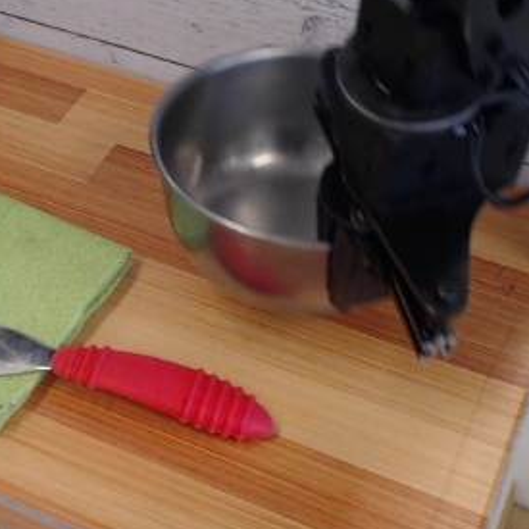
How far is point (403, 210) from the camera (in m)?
0.340
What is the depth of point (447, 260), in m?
0.330
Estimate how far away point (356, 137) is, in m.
0.334
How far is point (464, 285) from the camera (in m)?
0.326
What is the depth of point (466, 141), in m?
0.319
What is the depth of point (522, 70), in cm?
29.6
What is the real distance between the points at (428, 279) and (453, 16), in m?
0.083
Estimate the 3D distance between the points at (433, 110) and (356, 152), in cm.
3.9
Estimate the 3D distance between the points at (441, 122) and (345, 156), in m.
0.053
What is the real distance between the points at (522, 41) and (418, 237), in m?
0.071
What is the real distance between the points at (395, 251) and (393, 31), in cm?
7.1
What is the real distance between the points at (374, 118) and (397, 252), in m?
0.048
